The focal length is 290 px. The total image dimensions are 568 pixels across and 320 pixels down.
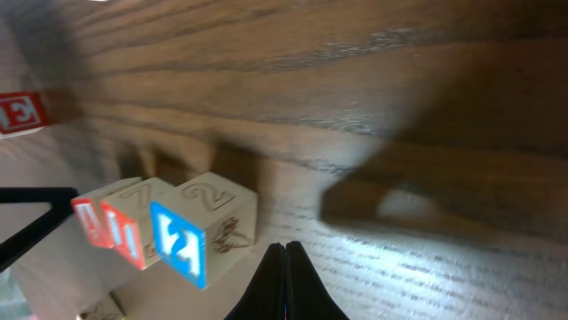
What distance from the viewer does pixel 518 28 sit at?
0.194ft

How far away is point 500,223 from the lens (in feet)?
0.237

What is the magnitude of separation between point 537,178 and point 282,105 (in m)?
0.070

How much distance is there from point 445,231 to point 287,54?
2.75 inches

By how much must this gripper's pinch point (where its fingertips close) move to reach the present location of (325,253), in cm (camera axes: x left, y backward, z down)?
(-1.7, -1.4, 0.1)

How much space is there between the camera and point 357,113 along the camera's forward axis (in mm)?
84

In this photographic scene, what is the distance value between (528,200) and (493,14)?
4.3cm

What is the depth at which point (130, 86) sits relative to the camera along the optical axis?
0.479 feet

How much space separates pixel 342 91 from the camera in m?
0.085

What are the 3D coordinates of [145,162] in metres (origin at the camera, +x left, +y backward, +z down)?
(0.076, -0.162, 0.002)

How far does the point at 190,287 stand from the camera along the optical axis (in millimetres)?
182

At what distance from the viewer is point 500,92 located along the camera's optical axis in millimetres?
64

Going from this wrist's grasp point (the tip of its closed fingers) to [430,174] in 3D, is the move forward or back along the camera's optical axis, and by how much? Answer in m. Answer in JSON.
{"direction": "back", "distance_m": 0.017}

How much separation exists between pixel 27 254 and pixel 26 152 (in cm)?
31.8

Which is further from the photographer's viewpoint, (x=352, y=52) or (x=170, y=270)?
(x=170, y=270)

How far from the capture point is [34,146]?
271 mm

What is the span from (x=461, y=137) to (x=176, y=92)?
110 millimetres

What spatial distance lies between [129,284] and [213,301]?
0.399 ft

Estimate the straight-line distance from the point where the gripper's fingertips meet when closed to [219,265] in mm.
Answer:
28

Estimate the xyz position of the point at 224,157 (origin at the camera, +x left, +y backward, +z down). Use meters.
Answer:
(0.024, -0.123, 0.000)

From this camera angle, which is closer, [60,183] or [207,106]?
[207,106]

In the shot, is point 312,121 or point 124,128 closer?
point 312,121

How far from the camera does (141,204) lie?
0.136 m

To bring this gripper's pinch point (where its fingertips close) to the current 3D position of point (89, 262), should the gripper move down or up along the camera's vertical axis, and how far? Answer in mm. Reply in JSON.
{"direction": "down", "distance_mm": 73}

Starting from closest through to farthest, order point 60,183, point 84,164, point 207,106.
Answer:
1. point 207,106
2. point 84,164
3. point 60,183

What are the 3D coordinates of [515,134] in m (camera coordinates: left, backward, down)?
(-0.053, -0.065, -0.005)

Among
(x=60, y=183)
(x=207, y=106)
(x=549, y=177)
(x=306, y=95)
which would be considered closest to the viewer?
(x=549, y=177)
